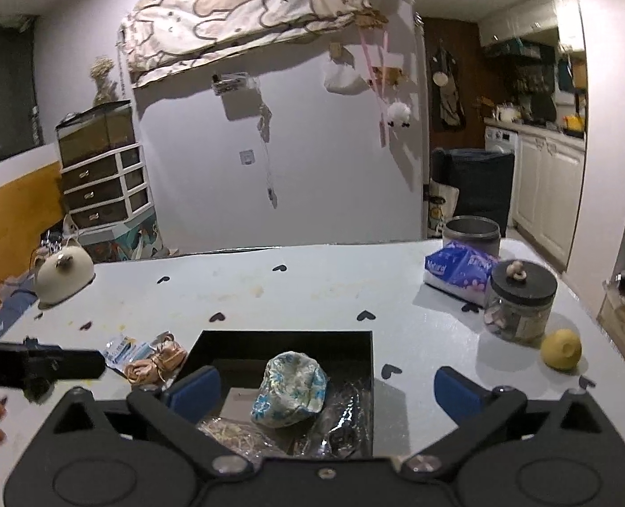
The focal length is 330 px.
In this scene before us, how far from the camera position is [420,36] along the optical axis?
99.7 centimetres

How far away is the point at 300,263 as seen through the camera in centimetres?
64.6

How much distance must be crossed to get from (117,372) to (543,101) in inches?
128.22

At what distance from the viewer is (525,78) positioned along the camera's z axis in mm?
2394

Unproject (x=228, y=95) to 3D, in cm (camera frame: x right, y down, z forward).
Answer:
(-32.4, -61.0, 113.9)

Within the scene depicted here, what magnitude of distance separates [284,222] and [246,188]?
21.0cm

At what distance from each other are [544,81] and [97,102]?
3.22 m

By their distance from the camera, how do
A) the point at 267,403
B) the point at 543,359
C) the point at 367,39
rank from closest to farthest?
the point at 267,403, the point at 543,359, the point at 367,39

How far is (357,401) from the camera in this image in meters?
0.30

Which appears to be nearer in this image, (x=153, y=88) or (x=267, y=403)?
(x=267, y=403)

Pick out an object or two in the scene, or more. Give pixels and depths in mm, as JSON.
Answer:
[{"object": "lemon", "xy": [561, 350], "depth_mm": 302}, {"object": "jar", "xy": [521, 303], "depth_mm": 348}, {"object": "table", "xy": [305, 290], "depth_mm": 556}, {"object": "black box", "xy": [285, 339], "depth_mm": 356}]

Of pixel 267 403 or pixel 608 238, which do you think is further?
pixel 608 238

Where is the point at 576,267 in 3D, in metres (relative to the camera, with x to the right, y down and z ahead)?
(1.559, 0.041, 1.506)

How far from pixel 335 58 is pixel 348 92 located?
141mm

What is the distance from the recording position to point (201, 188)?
1324mm

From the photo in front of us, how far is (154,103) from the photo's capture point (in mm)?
1167

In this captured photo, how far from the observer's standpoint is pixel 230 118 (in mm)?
1185

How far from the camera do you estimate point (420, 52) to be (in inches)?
40.00
